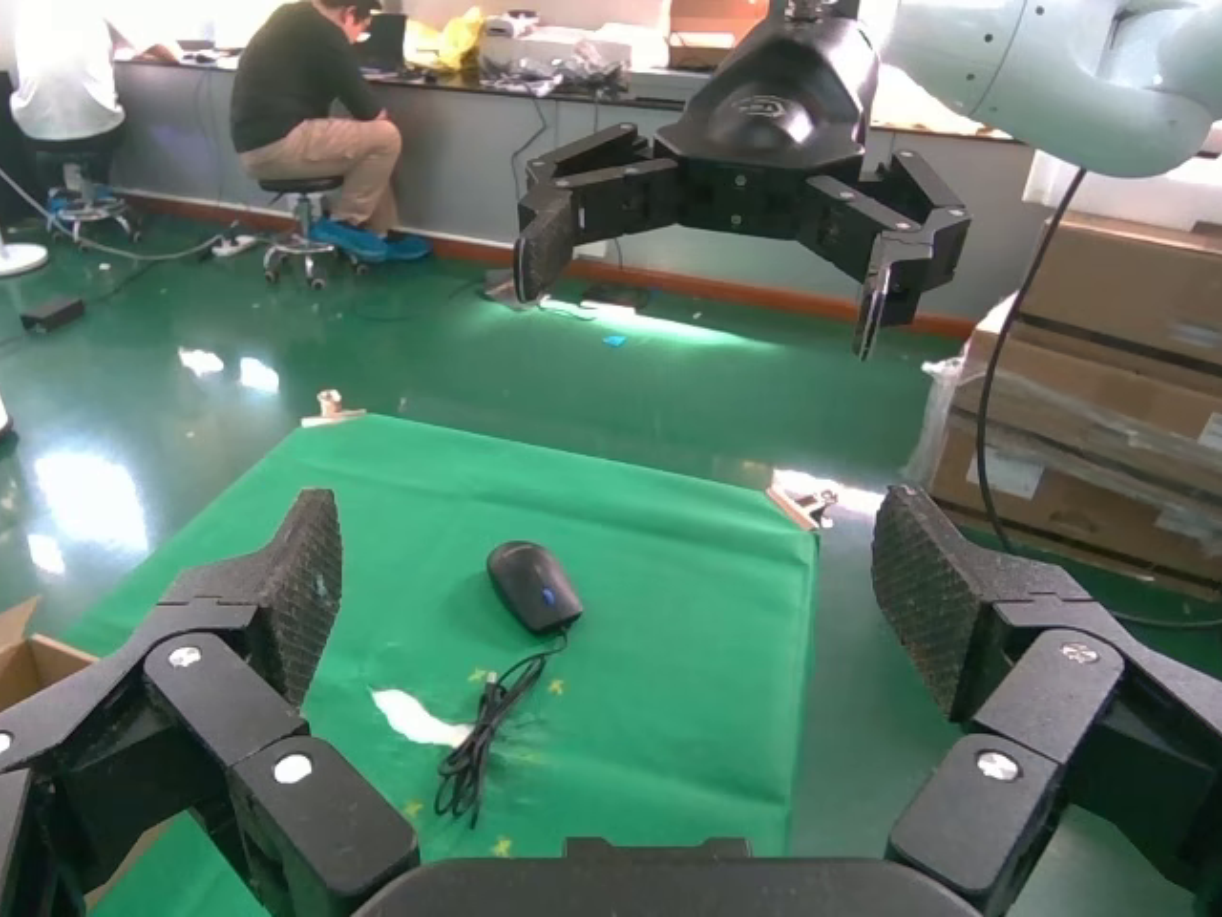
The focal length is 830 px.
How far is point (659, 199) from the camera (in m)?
0.351
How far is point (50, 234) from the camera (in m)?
3.974
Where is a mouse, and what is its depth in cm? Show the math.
Location: (535, 591)
Endpoints: (507, 604), (562, 567)
Apparent size = sqrt((562 - 507)^2 + (604 - 567)^2) = 66 px
Physical size ≈ 6.5 cm
Distance from the camera = focal length * physical size / apparent size = 830 * 6.5 / 66 = 81.7 cm
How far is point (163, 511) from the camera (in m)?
2.256
